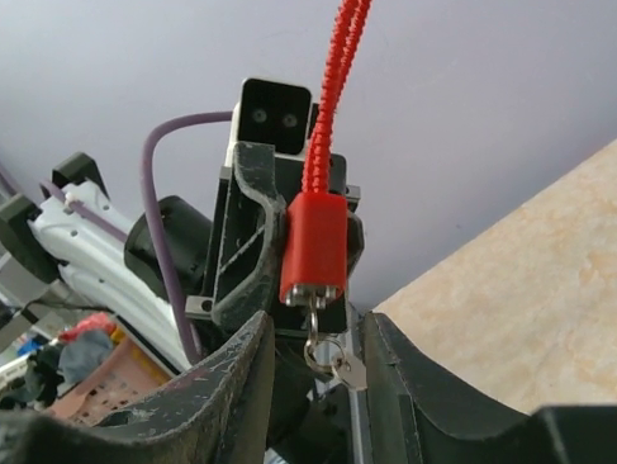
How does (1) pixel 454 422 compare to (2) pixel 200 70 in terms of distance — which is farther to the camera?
(2) pixel 200 70

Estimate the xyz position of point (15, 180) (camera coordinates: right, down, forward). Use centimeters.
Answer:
(-42.9, -7.5, 75.0)

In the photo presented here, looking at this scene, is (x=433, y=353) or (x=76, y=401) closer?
(x=433, y=353)

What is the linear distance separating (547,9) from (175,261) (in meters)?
0.600

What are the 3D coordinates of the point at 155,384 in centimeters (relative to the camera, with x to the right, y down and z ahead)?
(-25.8, 25.7, 83.7)

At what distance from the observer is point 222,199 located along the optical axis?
270 mm

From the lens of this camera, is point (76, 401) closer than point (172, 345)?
No

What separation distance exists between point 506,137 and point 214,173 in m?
0.422

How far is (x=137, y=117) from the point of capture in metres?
0.713

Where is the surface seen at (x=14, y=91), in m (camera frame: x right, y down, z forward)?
(-0.404, -0.192, 0.708)

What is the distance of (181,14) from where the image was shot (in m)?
0.663

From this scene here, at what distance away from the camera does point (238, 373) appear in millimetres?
97

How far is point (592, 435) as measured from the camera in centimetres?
3.2

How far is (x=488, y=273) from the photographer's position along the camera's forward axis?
593 mm

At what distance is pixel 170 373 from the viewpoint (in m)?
0.840

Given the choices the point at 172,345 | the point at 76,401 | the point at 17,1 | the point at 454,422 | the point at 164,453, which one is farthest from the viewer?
the point at 76,401

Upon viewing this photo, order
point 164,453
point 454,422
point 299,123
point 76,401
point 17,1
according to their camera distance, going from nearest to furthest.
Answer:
point 164,453 → point 454,422 → point 299,123 → point 17,1 → point 76,401

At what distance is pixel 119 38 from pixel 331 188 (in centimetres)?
54.8

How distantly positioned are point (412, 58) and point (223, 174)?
1.590 ft

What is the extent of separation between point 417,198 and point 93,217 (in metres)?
0.466

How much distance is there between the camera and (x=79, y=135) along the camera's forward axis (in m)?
0.725

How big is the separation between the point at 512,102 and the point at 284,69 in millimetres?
320

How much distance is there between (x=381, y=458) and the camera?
95mm
